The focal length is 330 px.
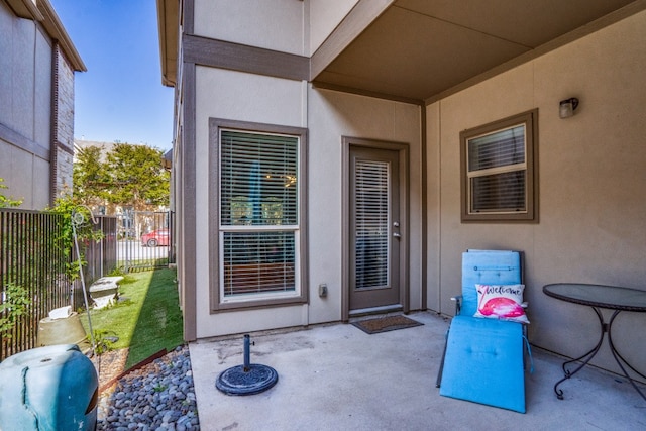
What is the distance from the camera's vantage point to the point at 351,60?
3520 mm

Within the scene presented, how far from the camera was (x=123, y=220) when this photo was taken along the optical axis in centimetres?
1045

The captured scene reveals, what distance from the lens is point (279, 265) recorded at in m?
3.92

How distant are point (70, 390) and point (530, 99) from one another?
4.31m

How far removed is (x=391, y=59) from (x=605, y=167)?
85.2 inches

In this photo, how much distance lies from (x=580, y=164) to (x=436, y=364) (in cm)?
218

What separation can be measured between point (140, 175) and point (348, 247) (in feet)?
65.0

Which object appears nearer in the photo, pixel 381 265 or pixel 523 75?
pixel 523 75

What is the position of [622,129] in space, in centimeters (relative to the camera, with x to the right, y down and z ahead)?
(240, -69, 268)

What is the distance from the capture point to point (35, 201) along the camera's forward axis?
7.70 meters

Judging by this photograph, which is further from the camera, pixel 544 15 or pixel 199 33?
pixel 199 33

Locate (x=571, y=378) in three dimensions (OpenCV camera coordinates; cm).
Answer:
(202, 132, 271)

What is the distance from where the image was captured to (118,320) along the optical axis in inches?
175

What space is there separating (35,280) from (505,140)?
516cm

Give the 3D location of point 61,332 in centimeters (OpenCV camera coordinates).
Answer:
(-255, 114, 326)

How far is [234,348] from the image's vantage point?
3326 millimetres

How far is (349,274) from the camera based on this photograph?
423 centimetres

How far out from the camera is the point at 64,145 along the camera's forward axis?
9172 mm

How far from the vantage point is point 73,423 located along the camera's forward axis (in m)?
1.74

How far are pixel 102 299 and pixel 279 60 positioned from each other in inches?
174

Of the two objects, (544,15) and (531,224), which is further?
(531,224)

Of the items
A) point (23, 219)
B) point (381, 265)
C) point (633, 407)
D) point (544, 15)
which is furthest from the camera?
point (381, 265)

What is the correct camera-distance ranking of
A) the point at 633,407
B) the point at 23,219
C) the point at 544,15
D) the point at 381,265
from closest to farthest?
the point at 633,407
the point at 544,15
the point at 23,219
the point at 381,265
